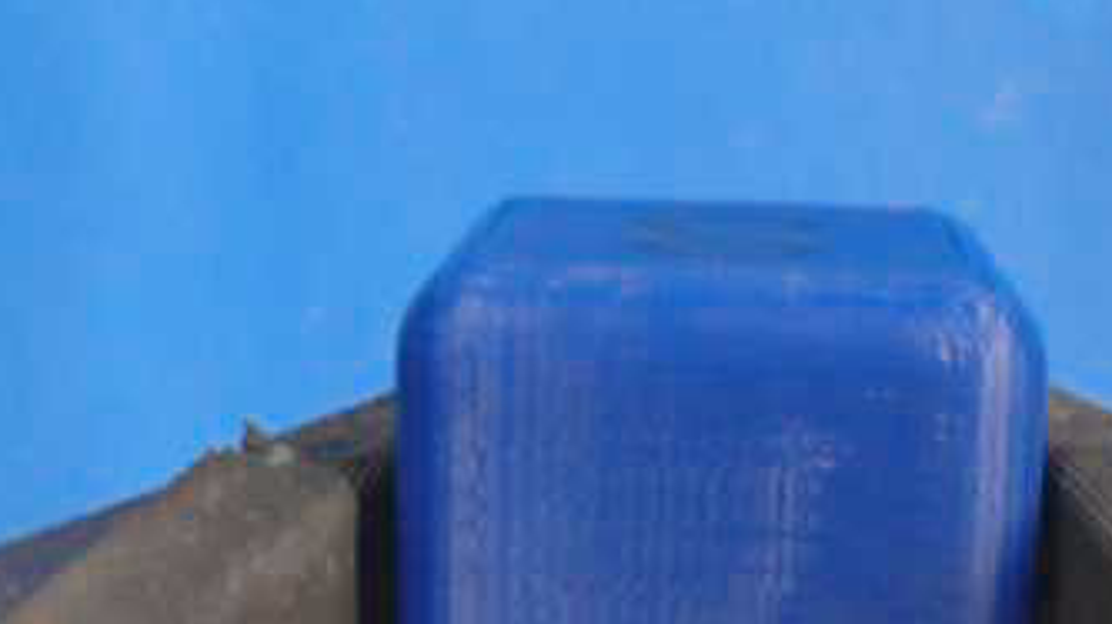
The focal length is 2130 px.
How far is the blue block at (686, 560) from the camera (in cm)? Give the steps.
True size ≈ 3.7 cm
Edge pixels: (394, 550), (1032, 572)
Size in the image = √((1032 - 394)² + (572 - 550)²) = 638 px
Distance from the camera = focal length × true size / size in the image = 2130 × 3.7 / 638 = 12.4 cm
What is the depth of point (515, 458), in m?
0.122
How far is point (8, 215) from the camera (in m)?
0.305
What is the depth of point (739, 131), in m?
0.302
